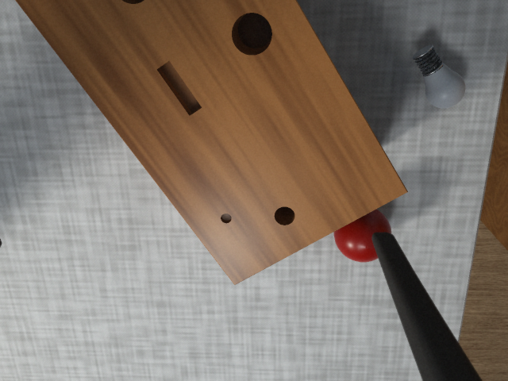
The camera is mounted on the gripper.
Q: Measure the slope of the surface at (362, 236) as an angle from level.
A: 25°
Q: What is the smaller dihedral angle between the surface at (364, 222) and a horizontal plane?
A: 50°
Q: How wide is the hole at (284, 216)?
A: 0.01 meters
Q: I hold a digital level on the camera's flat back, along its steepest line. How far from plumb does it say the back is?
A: 68°
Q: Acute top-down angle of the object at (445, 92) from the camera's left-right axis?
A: 54°
